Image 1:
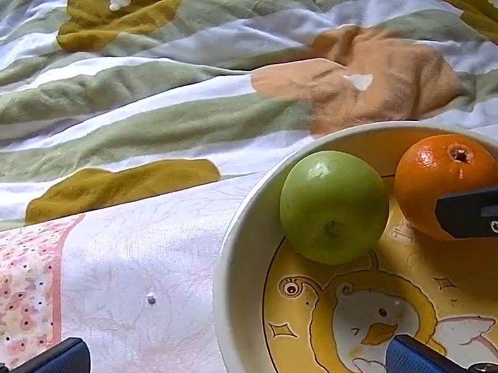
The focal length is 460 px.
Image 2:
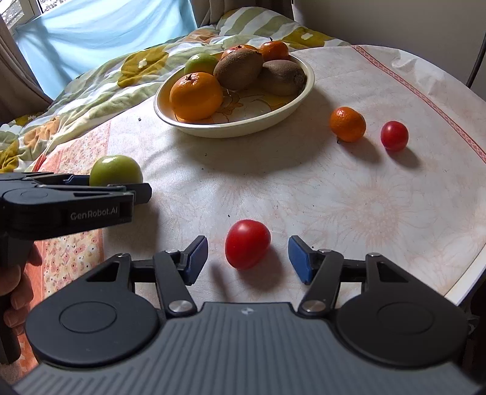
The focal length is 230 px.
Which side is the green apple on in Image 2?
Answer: left
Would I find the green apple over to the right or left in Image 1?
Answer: right
